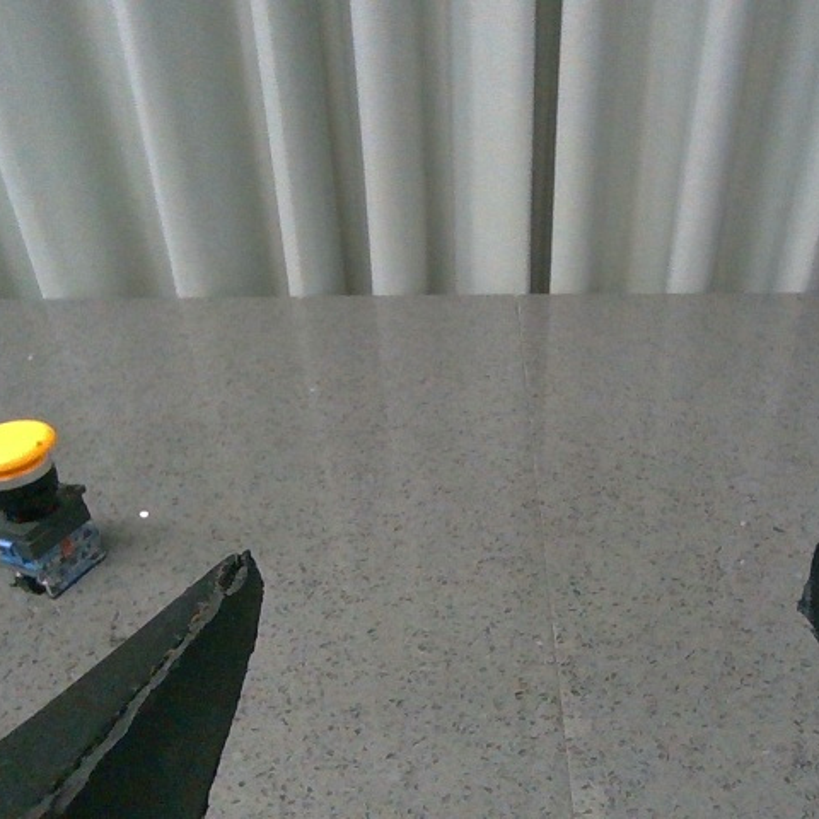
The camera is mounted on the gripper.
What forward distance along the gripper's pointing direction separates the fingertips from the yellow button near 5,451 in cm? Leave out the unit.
16.4
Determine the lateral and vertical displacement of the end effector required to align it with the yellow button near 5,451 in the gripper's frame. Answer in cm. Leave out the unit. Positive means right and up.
(-20.1, -8.6)
